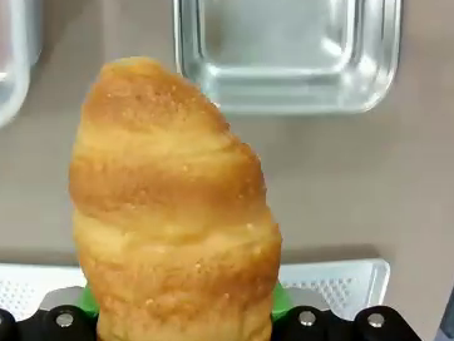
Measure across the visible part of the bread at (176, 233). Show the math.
Real size ≈ 4.5 cm
Edge pixels: (78, 256), (269, 212)
Apparent size = √((269 − 78)² + (256 − 212)²) = 196 px
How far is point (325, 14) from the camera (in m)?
0.286
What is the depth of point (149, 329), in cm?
8.9
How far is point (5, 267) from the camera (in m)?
0.354
